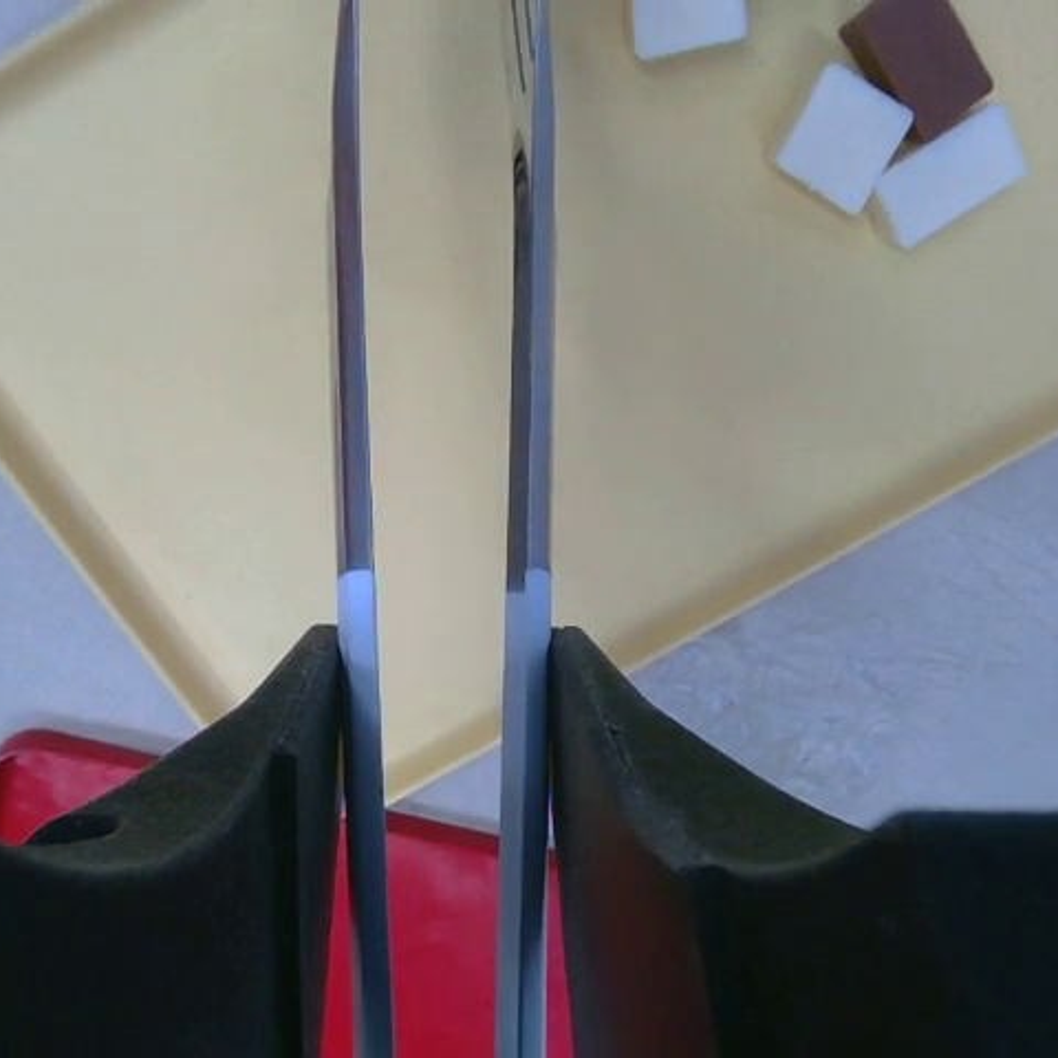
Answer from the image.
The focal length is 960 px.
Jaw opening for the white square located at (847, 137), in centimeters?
2.6 cm

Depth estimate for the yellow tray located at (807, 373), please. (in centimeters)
27.3 cm

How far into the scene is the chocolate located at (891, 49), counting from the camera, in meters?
0.231 m

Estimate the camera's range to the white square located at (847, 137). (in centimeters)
23.6 cm

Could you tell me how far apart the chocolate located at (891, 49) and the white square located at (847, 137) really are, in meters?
0.022 m

